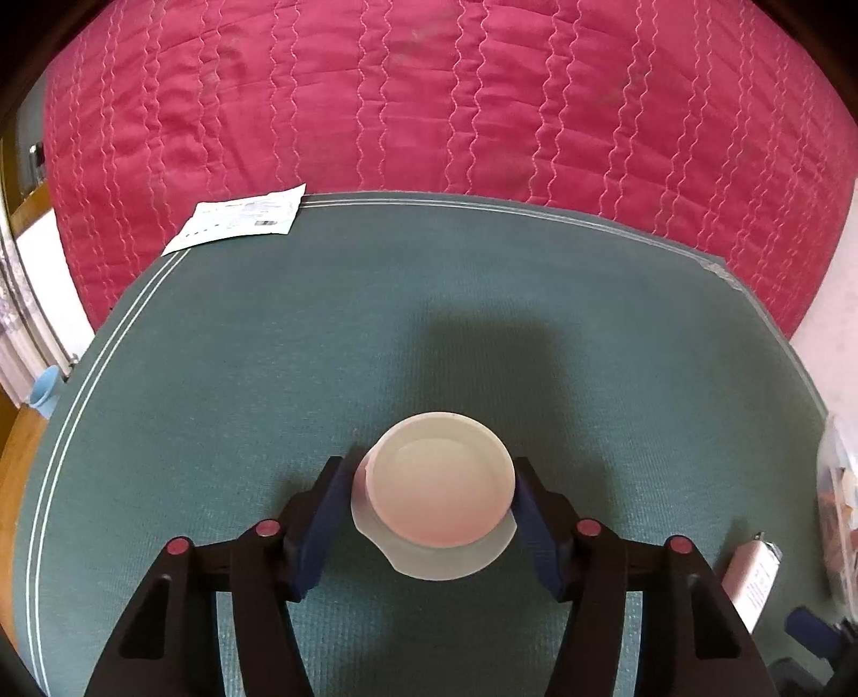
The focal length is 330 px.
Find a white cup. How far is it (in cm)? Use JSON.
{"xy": [439, 473], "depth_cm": 10.3}
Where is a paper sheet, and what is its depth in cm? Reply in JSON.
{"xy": [269, 214], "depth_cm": 26.6}
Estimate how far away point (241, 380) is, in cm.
14.8
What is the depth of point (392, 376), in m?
0.16
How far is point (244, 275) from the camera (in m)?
0.21
